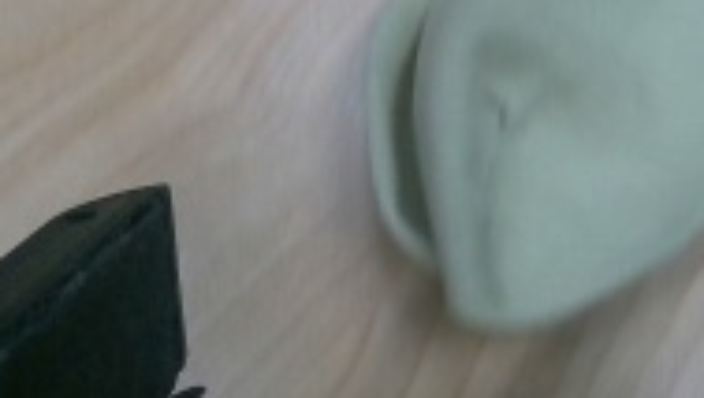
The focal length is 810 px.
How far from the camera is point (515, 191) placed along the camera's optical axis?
0.151m

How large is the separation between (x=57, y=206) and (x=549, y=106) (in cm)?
9.5

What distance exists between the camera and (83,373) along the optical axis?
0.253ft

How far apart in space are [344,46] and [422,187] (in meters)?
0.035

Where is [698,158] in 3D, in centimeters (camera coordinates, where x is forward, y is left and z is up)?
(15.1, -6.8, 0.8)

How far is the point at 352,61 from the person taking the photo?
16.4 centimetres

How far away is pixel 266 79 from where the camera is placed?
16.4cm

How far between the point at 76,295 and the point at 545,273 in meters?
0.092

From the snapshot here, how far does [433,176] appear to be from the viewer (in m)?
0.154

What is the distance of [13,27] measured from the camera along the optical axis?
17.2cm

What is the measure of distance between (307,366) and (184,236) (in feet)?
0.110

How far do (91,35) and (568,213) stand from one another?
0.333ft

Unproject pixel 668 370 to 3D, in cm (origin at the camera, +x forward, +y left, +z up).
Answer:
(13.7, -5.6, -3.0)

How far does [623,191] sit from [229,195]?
75 mm

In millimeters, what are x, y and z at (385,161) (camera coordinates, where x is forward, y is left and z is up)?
(156, -7, 7)

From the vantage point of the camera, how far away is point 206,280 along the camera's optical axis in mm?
149

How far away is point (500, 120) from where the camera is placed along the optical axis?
0.157m

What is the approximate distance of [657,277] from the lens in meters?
0.143
